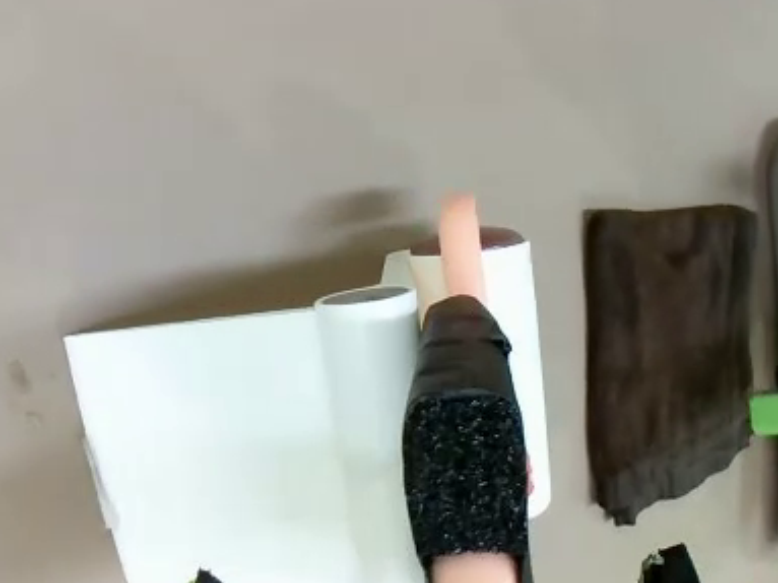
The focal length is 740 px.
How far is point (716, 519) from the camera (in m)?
0.457
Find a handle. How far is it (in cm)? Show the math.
Pixel: (470, 537)
Edge pixels: (405, 487), (528, 478)
Apparent size = √((528 - 405)² + (487 - 478)²) = 123 px
True size ≈ 2.1 cm
Distance from the camera = focal length × true size / apparent size = 740 × 2.1 / 123 = 12.6 cm
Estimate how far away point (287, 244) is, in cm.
25.7
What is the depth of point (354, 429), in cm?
18.6
